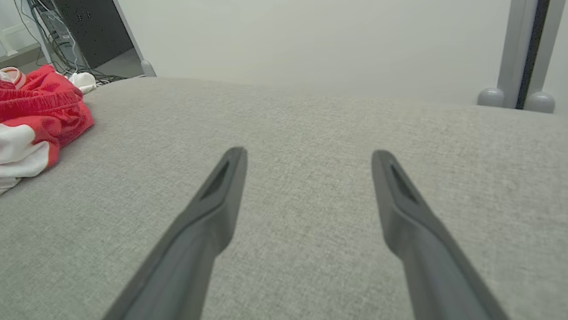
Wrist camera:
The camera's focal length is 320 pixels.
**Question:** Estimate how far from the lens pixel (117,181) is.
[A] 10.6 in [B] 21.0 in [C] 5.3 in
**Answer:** A

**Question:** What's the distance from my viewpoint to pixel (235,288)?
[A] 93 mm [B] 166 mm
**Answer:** B

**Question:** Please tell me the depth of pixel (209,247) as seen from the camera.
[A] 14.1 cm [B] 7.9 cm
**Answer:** B

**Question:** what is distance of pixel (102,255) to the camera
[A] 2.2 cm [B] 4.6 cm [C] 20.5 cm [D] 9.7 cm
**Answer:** C

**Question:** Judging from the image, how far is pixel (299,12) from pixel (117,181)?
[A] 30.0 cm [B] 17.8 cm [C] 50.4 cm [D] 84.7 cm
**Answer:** C

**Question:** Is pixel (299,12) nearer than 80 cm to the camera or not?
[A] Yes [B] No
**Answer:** A

